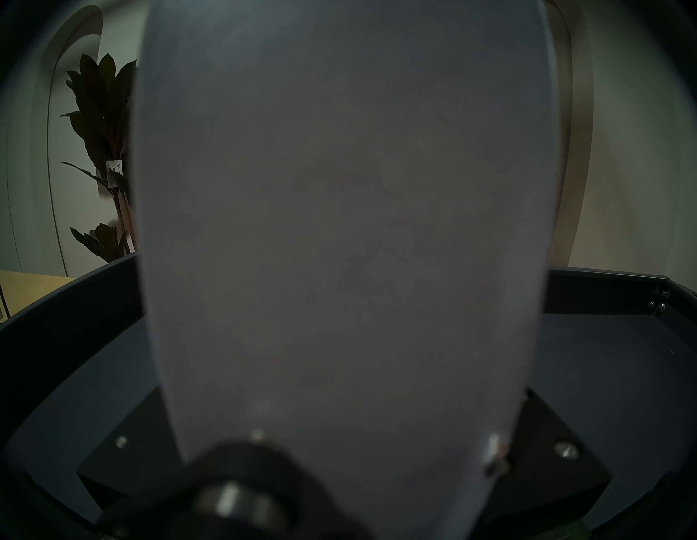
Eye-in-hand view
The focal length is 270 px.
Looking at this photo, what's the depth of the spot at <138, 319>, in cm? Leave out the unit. 25.1
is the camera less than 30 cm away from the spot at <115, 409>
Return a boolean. true
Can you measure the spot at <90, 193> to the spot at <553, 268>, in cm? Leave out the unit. 229.1
